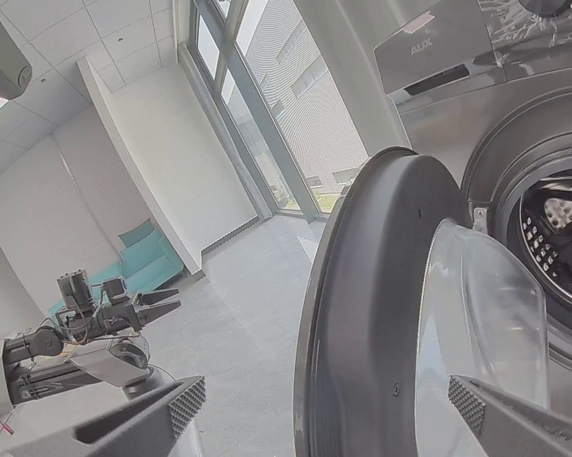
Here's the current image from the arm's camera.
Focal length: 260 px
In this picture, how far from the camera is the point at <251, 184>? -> The range from the camera to the point at <251, 184> is 3.881m.
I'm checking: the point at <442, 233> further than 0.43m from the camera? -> no
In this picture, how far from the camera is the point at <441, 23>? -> Looking through the camera, the point at <441, 23> is about 0.246m away.
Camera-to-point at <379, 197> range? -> The point at <379, 197> is at a depth of 0.169m.
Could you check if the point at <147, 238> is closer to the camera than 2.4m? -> no
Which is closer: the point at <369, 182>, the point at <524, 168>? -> Of the two, the point at <369, 182> and the point at <524, 168>, the one nearest the camera is the point at <369, 182>.
